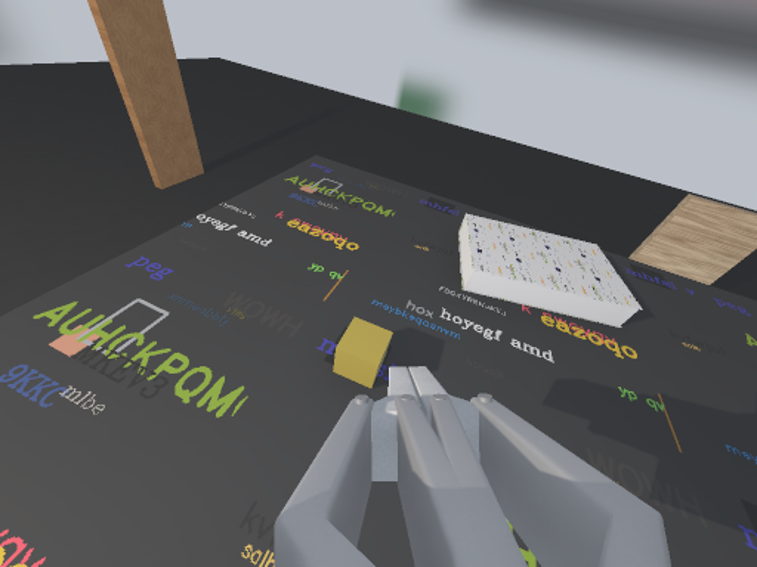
Q: Estimate the vertical offset, in the gripper's frame, from the end-effector axis to the book.
A: 2.7 in up
Q: In the end effector frame, what up/down move lines me up with the spot at <670, 505>?
A: 4.4 in down
Q: Please estimate the fingertips' distance from the spot at <127, 316>.
A: 10.2 in
Q: Is the cube positioned to the left or right of the gripper in this frame?
A: left
